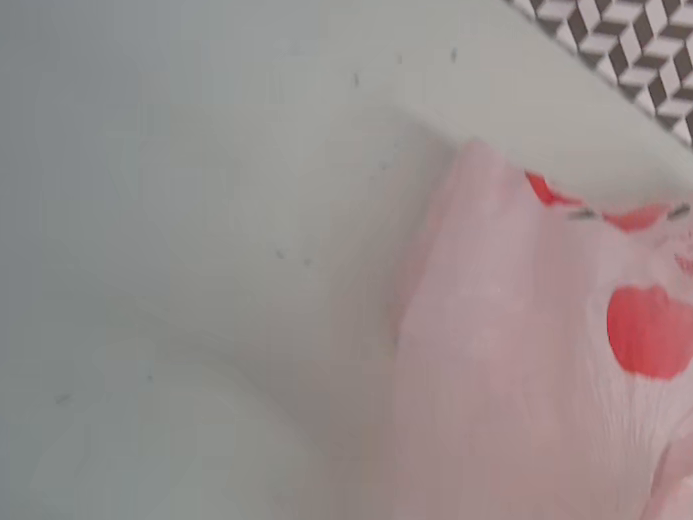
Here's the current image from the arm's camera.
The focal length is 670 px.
Does pixel 303,32 lie beyond 43 in of the camera? (yes/no)

No

Does pixel 365,260 lie beyond 8 in of the camera? (yes/no)

Yes

Does pixel 239,63 lie beyond 40 in of the camera? (yes/no)

No

Does pixel 428,46 lie beyond 10 in of the camera? (yes/no)

Yes

Does pixel 575,163 lie beyond 50 in of the camera? (yes/no)

No

